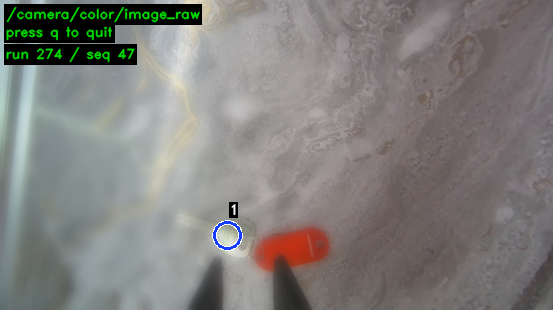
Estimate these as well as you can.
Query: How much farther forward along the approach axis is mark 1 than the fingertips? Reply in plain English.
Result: 5cm or so.
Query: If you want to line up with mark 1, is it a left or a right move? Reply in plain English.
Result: Should be left.
